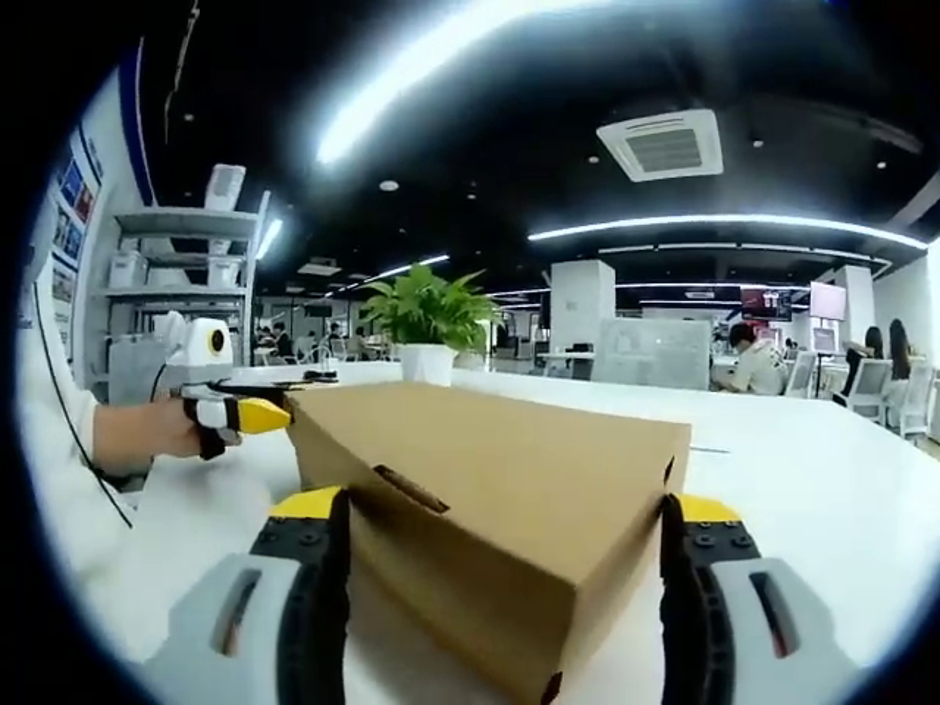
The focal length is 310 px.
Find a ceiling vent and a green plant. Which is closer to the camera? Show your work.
Ceiling vent: pixel (673, 146), depth ≈ 169.1 cm
Green plant: pixel (432, 309), depth ≈ 75.1 cm
Depths: 75.1 < 169.1
Answer: green plant
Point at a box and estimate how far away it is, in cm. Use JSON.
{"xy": [504, 513], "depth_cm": 8.4}
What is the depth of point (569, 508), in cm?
8.5
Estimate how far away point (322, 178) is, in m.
2.528
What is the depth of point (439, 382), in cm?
81.5
